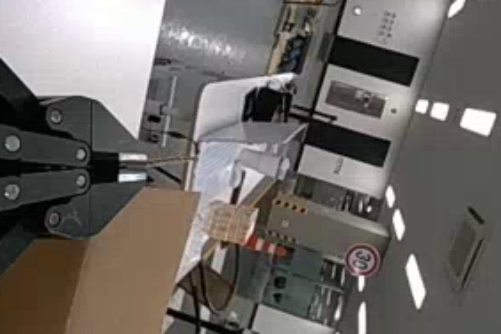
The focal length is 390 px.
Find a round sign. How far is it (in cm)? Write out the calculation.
Position in the image: (361, 256)
Edges: (345, 260), (379, 260)
Apparent span = 379 - 345 = 34 px
Real span ≈ 43.7 cm
Distance = focal length * real span / apparent span = 390 * 43.7 / 34 = 501.3 cm
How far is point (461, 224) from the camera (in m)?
4.481
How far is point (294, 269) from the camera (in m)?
12.303
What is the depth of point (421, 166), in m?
7.585
